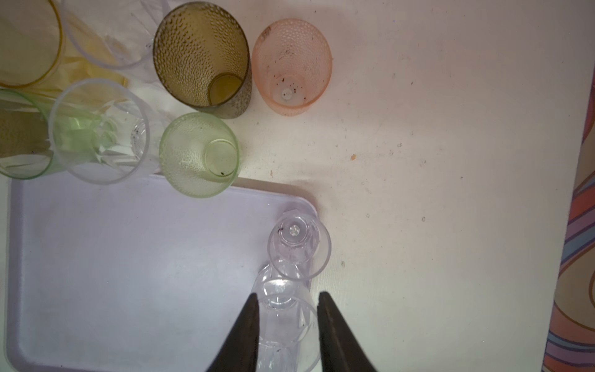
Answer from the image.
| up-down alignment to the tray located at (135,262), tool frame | 0.123 m down |
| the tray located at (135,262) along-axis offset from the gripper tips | 0.143 m |
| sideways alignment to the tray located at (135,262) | 0.207 m to the left |
